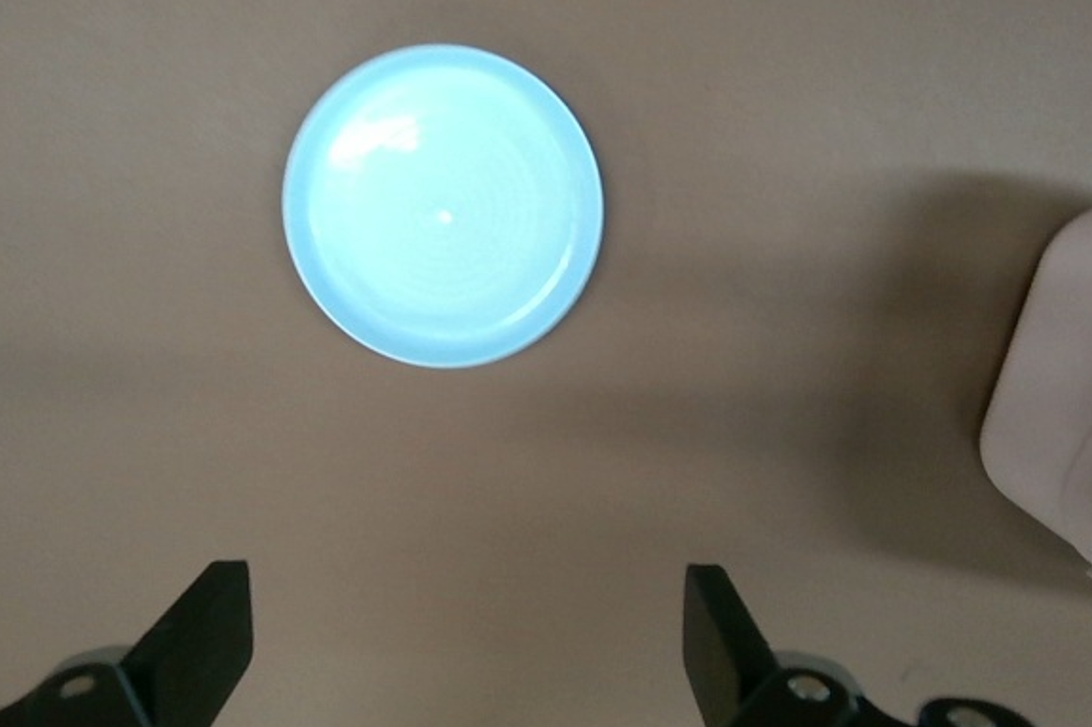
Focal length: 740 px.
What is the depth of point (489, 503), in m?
0.482
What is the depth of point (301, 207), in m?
0.432
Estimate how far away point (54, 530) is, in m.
0.482
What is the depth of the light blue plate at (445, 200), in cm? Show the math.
Actual size ≈ 18.6 cm
Edge pixels: (443, 46), (443, 367)
Size in pixels = 367 − 46 = 321 px
Distance = focal length × actual size / size in pixels = 740 × 18.6 / 321 = 42.9 cm
